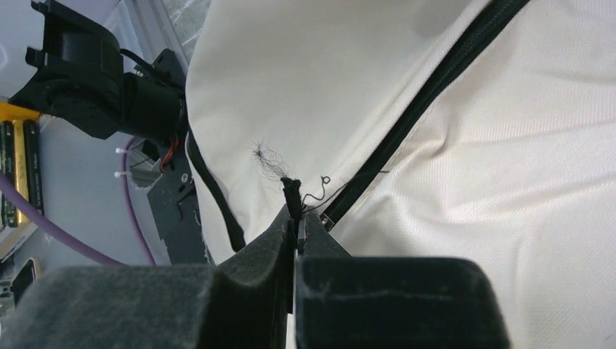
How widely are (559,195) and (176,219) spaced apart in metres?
0.333

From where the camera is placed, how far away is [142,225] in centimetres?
37.6

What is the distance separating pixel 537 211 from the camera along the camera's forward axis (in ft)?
0.540

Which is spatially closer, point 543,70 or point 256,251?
point 256,251

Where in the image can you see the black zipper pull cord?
(293, 190)

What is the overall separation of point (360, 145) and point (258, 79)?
0.105 m

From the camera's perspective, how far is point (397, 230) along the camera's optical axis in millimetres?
190

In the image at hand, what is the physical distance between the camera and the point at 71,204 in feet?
1.581

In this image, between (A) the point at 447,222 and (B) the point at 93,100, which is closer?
(A) the point at 447,222

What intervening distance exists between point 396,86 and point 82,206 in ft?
1.587

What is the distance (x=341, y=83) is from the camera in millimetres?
234

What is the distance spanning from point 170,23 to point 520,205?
0.456 m

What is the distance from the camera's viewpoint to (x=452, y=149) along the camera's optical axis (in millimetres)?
189

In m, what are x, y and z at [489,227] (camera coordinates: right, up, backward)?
(0.097, -0.030, -0.172)

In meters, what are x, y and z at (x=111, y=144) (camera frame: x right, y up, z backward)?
(-0.290, 0.041, -0.448)

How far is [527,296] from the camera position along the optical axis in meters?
0.160

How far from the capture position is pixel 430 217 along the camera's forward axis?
0.186 metres
